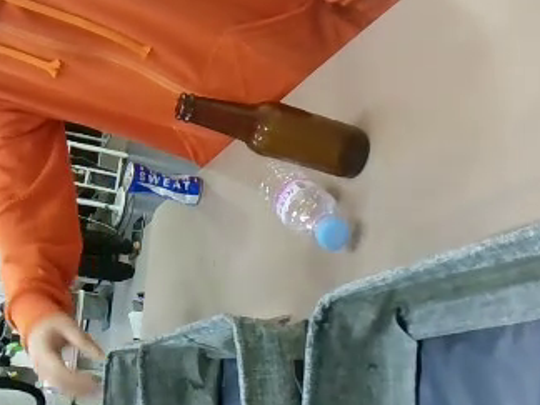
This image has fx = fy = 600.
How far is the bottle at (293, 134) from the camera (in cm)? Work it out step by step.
Actual size ≈ 19.1 cm
Opposite edges: (179, 104), (367, 155)
Size in pixels = sqrt((367 - 179)^2 + (155 - 104)^2) = 195 px
Depth = focal length * actual size / size in pixels = 600 * 19.1 / 195 = 58.8 cm
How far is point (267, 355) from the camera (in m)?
0.547
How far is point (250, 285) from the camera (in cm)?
78.4
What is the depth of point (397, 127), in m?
0.531
